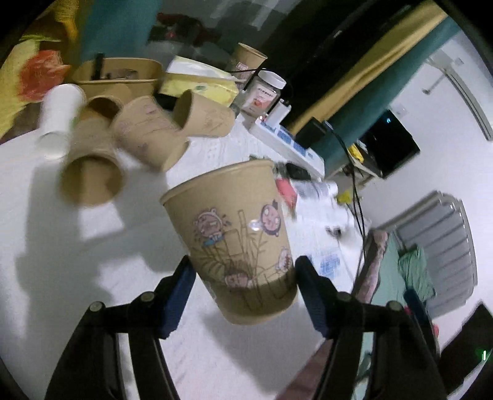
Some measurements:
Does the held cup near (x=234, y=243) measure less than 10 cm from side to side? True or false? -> true
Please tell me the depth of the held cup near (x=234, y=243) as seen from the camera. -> The held cup near (x=234, y=243) sits about 8.8 cm away.
